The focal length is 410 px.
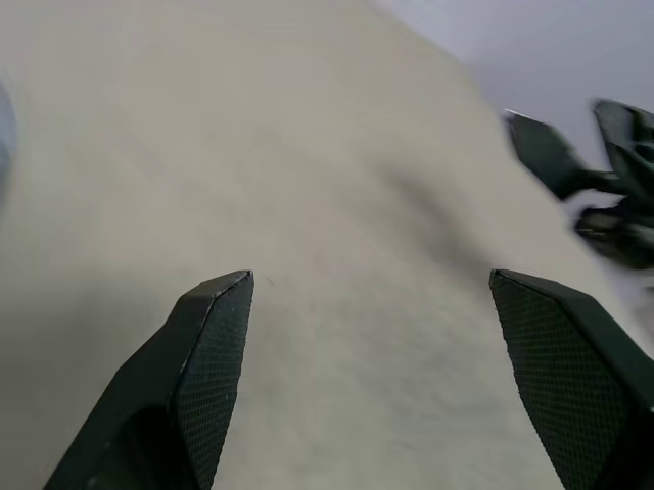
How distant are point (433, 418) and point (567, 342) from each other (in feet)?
0.49

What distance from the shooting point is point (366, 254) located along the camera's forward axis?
0.792 ft

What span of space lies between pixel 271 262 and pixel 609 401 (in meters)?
0.15

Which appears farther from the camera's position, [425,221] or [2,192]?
[425,221]

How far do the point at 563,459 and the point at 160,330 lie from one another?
0.07 meters

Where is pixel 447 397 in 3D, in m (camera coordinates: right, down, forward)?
(0.064, 0.081, 0.215)

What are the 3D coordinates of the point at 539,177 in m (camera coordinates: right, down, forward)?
(0.125, -0.042, 0.236)

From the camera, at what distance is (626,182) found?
0.595ft

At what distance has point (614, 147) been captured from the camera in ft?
0.58

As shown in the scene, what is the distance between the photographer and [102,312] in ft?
0.43

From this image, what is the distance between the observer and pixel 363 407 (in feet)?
0.58

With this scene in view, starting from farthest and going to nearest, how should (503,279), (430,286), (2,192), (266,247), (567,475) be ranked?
(430,286) > (266,247) > (2,192) > (503,279) > (567,475)

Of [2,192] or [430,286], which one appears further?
[430,286]

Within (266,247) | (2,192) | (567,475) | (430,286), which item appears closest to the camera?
(567,475)

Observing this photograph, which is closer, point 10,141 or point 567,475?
point 567,475

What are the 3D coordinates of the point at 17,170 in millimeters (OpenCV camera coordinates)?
(-108, -27, 139)

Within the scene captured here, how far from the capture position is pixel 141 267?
146 millimetres

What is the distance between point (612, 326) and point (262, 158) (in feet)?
0.64

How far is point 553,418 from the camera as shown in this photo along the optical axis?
0.07 meters

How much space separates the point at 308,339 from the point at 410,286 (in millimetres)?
94

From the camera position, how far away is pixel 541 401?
0.258 ft

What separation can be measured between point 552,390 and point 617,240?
0.17 meters

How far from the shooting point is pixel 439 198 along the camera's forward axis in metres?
0.35
